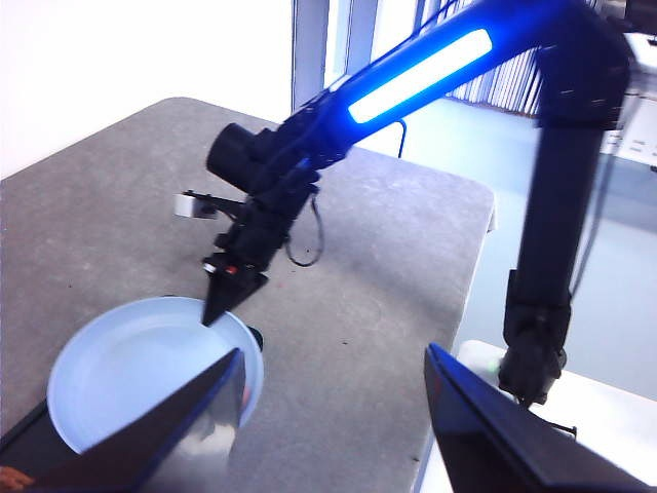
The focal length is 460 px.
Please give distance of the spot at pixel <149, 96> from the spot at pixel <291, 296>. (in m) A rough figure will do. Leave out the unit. 0.68
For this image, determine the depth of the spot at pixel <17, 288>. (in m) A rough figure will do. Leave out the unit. 0.62
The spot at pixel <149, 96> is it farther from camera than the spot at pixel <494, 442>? Yes
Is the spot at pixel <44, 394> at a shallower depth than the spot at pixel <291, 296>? Yes
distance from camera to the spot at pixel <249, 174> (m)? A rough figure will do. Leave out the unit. 0.50
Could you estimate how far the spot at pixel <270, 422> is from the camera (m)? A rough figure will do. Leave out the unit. 0.51
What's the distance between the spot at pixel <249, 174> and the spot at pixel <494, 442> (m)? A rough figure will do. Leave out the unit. 0.45
